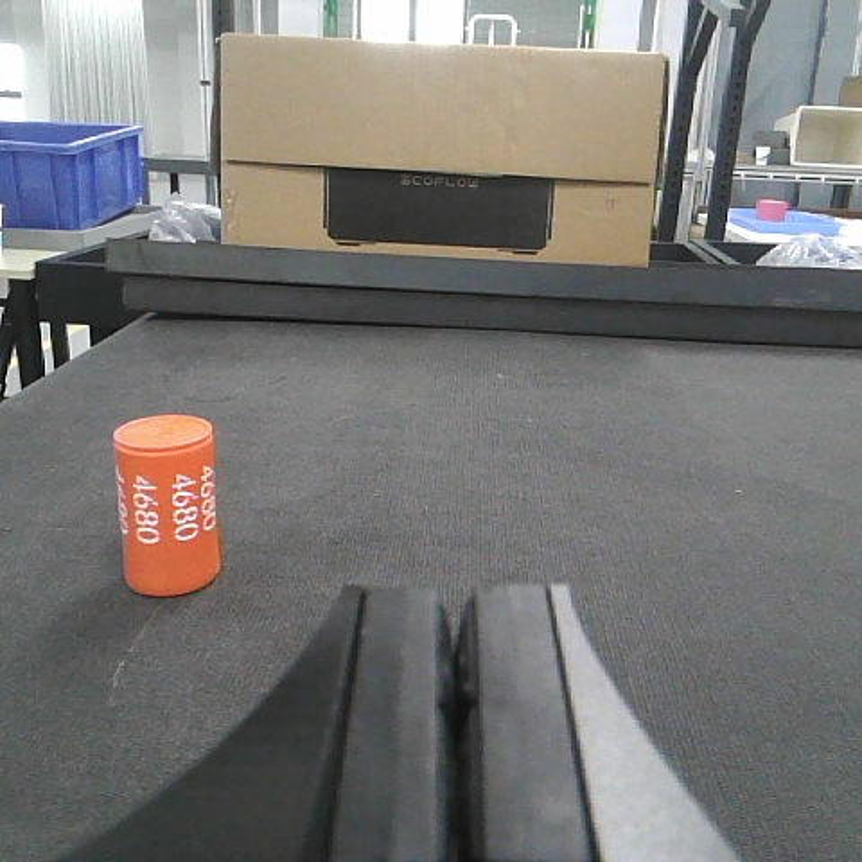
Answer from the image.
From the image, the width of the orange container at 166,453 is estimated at 0.042m.
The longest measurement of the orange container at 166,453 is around 0.084m.
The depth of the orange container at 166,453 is 0.397m.
